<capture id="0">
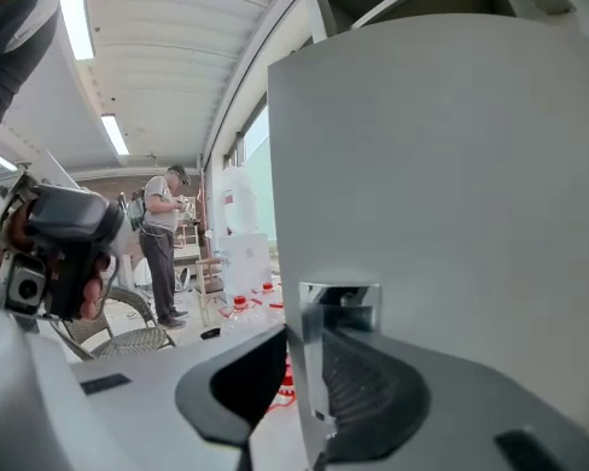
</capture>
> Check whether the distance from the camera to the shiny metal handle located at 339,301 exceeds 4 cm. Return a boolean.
true
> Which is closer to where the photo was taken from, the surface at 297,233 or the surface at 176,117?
the surface at 297,233
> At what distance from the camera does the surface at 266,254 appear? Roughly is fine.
132 cm
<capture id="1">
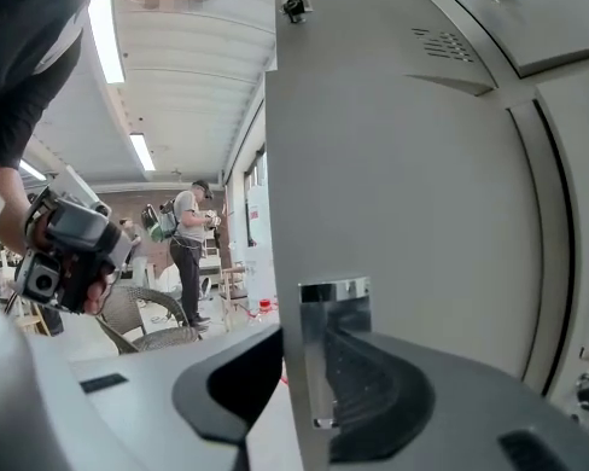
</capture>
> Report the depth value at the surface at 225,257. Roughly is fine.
400 cm
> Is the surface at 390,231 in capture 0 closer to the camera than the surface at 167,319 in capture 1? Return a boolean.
true
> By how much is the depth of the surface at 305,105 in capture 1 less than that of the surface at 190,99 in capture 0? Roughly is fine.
207 cm
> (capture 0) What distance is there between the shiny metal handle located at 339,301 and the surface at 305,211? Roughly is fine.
6 cm
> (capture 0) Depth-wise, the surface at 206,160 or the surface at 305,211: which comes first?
the surface at 305,211
